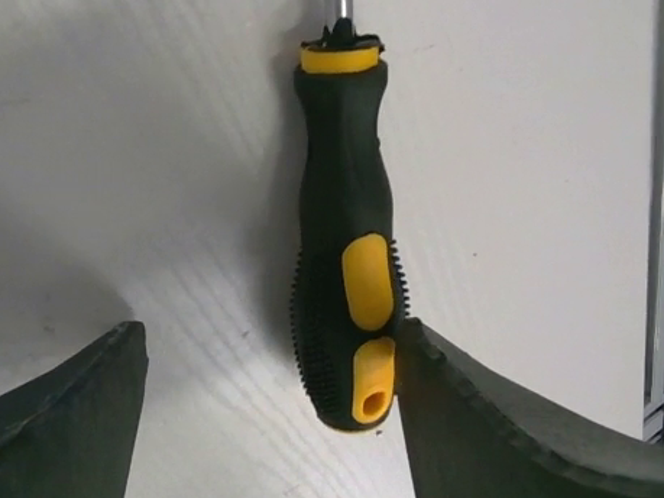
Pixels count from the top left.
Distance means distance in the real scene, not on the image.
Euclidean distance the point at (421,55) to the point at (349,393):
9.0 cm.
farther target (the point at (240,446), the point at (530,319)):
The point at (530,319).
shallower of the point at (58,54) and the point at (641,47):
The point at (58,54).
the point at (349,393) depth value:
16.1 cm.
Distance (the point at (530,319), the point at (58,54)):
19.0 cm.
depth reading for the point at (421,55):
16.5 cm.
